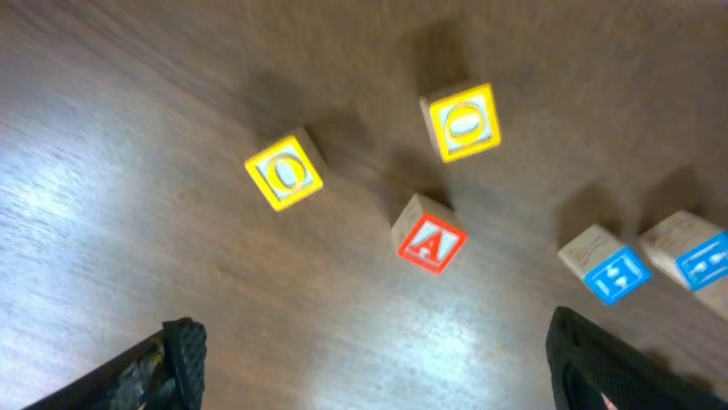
1. Where along the depth axis is the block near [603, 261], counting from the camera in cm? Reply in plain English.
Roughly 21.2 centimetres from the viewpoint.
2. The block near [603, 261] is on the left or the right of the end effector? Reply in plain English.
Right.
3. Is the cube near [428, 231] left or right of the gripper, and by how much in cm? Reply in plain English.
3.6 centimetres to the right to line up with the cube near [428, 231].
4. How far is it, along the gripper's heading, from the fingertips to the cube near [428, 231] in cm? Reply in plain English.
About 10.5 centimetres.
